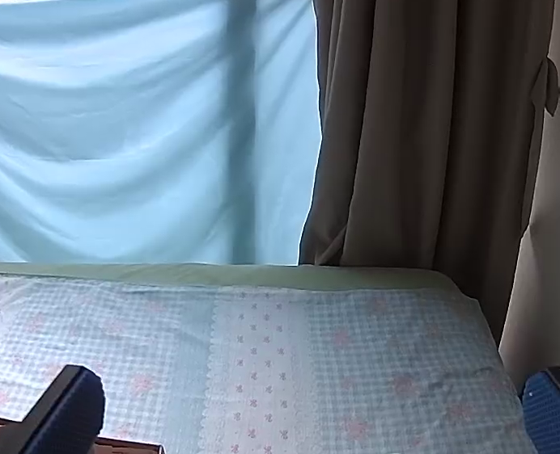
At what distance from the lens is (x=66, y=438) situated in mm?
94

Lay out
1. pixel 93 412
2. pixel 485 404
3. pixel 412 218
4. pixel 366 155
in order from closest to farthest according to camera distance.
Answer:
pixel 93 412 < pixel 485 404 < pixel 366 155 < pixel 412 218

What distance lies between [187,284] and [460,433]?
61.4cm

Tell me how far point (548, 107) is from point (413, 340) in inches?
20.85

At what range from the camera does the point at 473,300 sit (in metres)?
1.015

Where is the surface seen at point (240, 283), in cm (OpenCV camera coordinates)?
(-8.2, 11.7, 103.1)

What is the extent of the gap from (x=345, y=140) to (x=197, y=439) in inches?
24.22

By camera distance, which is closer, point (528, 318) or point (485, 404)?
point (485, 404)

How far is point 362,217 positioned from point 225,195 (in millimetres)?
387

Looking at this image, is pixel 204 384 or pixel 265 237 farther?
pixel 265 237

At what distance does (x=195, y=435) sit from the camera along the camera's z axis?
0.696 metres

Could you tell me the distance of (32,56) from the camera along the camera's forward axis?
42.96 inches

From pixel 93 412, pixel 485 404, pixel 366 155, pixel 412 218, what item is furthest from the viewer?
pixel 412 218

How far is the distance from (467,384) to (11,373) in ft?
2.659

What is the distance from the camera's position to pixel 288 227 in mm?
1307

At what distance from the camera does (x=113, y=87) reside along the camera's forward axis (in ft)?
3.714

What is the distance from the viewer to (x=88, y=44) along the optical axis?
42.72 inches

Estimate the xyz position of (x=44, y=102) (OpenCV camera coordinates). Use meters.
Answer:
(-0.608, -0.317, 1.146)

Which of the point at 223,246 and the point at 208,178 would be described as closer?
the point at 208,178

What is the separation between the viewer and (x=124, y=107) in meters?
1.156

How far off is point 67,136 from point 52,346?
0.575m

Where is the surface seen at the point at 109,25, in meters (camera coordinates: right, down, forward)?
(-0.411, -0.479, 1.066)

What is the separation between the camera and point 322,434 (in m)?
0.697
